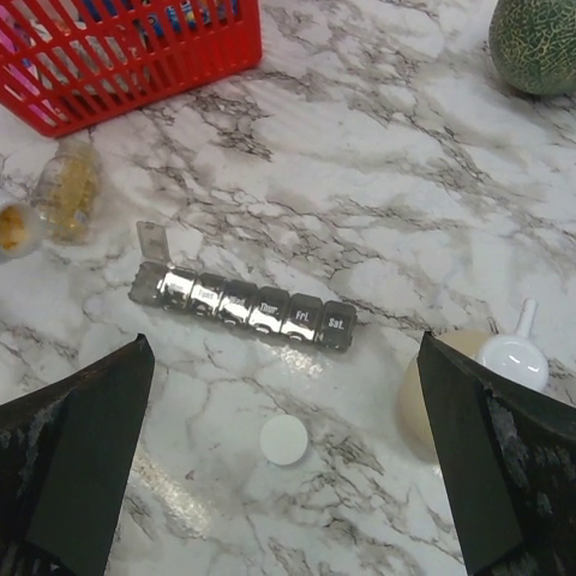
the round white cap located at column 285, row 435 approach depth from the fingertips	73 millimetres
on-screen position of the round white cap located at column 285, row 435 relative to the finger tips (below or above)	below
